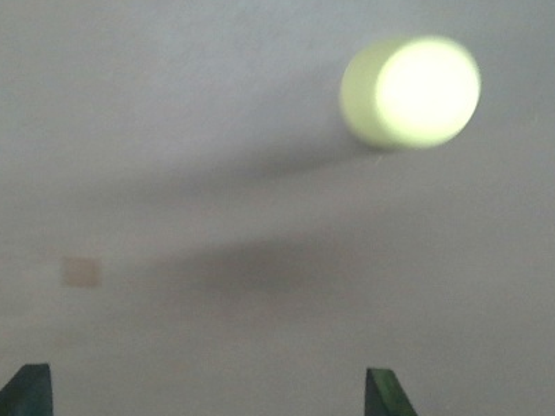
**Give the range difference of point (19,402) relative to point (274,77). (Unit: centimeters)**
-24.3 cm

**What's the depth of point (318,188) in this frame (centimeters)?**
38.5 cm

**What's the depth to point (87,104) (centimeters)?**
36.9 cm

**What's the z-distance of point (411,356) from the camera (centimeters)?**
41.3 cm

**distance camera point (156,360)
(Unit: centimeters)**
41.2 cm

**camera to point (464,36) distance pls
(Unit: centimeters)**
36.3 cm

